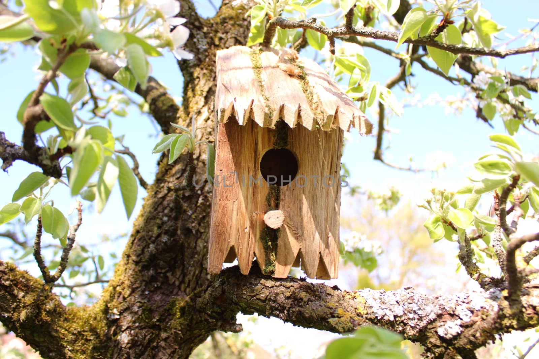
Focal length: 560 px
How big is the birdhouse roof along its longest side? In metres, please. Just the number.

0.174

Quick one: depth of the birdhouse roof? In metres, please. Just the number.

0.597

